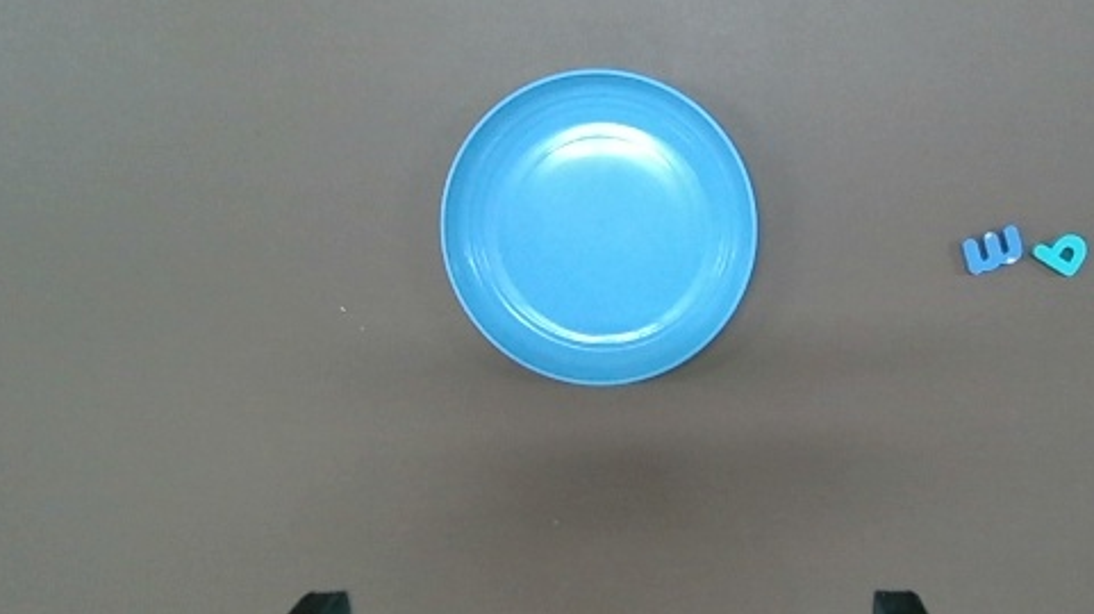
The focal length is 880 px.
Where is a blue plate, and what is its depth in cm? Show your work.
Location: (597, 201)
Endpoints: (442, 228), (756, 228)
Apparent size = 756 - 442 = 314 px
True size: about 19.6 cm
Depth = focal length * true size / apparent size = 880 * 19.6 / 314 = 54.9 cm
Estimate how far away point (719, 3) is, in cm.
55.3
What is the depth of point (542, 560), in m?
0.60
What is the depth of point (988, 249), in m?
0.57
